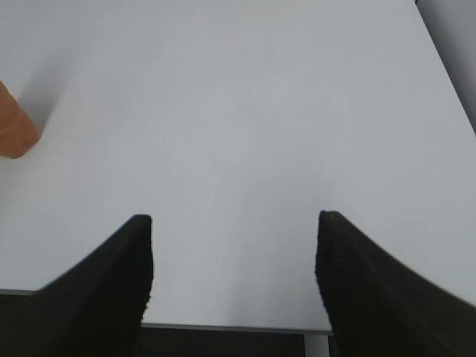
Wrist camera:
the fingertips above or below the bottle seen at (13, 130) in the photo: below
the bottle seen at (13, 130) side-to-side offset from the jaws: left by 25.3 centimetres
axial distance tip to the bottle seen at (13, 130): 31.4 centimetres
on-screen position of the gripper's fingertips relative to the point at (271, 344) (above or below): above
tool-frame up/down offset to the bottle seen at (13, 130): down by 6.7 centimetres
